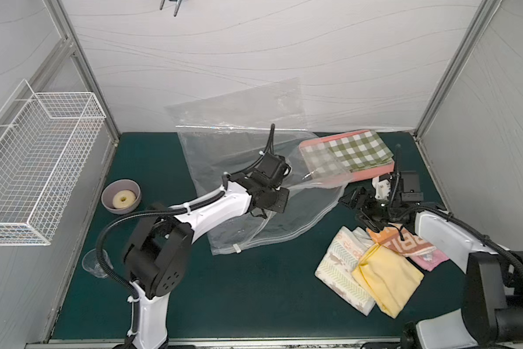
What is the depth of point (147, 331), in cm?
59.3
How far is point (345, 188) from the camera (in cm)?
90.2
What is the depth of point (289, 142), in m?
1.177
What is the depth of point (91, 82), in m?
1.054
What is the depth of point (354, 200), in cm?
83.6
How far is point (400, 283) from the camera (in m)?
0.855
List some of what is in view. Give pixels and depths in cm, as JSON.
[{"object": "grey bowl", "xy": [120, 197], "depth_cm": 100.8}]
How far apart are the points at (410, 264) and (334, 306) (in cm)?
24.6
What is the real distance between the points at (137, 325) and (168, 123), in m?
0.792
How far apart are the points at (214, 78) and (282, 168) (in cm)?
50.0
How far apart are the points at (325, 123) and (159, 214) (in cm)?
87.3
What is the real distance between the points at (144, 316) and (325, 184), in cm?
57.2
